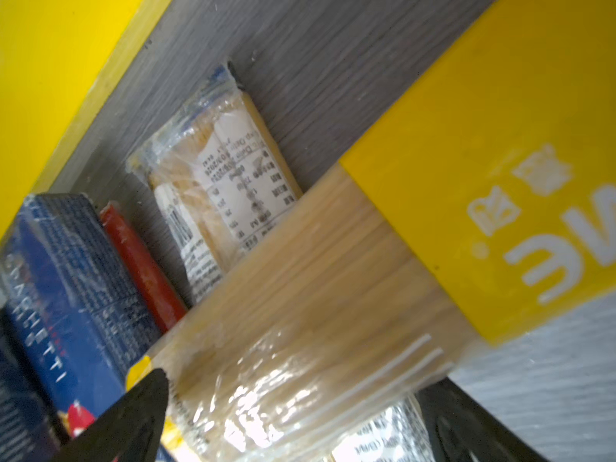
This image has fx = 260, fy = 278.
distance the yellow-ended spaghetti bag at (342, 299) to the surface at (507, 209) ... 4.8 centimetres
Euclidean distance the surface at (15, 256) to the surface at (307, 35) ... 17.7 centimetres
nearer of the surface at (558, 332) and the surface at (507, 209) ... The surface at (507, 209)
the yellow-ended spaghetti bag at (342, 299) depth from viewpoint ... 7.8 centimetres
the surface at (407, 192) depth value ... 7.2 centimetres
